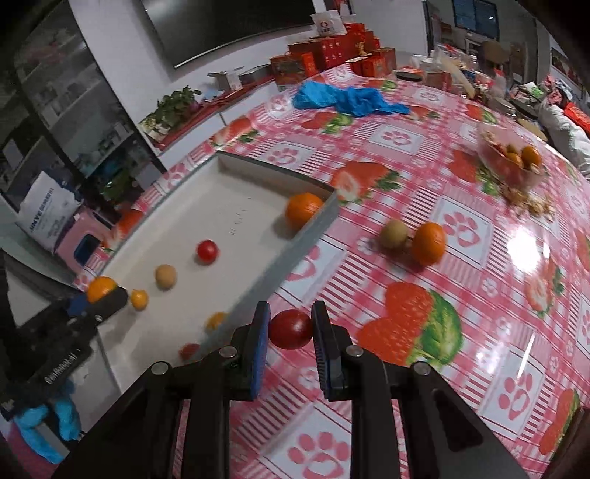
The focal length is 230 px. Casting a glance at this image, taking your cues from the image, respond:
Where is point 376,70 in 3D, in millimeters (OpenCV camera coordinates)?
(866, -1797, 1578)

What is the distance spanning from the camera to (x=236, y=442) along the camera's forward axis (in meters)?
0.133

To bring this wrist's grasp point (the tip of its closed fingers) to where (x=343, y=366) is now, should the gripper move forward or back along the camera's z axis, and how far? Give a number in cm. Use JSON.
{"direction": "back", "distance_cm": 5.4}

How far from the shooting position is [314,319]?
10.4cm

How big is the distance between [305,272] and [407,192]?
0.479 feet

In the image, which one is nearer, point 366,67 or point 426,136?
point 426,136

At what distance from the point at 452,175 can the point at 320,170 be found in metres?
0.176

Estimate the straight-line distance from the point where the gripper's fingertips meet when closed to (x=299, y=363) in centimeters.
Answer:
6.1

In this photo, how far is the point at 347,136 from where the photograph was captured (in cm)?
30.4

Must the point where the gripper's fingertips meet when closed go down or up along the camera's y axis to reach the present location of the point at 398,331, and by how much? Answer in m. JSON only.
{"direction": "down", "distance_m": 0.026}

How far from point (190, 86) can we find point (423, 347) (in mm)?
1984

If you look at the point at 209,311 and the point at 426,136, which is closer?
the point at 209,311

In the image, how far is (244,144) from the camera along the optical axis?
1.159 ft

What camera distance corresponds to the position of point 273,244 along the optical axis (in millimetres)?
225

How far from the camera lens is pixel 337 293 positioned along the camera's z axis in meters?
0.186

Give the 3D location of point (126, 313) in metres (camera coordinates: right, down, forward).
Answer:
(-0.205, 0.077, 0.225)

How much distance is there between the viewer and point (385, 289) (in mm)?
176

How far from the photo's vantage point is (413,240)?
16.7cm

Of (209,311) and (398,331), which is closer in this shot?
(398,331)

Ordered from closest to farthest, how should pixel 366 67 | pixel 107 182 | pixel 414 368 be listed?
pixel 414 368
pixel 107 182
pixel 366 67

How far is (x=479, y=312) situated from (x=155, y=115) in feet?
6.052

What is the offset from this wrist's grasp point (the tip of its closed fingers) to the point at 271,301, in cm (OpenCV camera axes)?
(-1.6, 0.7, 6.7)

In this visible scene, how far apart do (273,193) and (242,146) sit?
0.153 m

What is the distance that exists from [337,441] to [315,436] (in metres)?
0.018

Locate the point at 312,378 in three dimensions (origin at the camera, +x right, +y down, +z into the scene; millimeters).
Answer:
(18, 97, 153)

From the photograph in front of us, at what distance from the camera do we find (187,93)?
3.982 ft

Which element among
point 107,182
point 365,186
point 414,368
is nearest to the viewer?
point 414,368
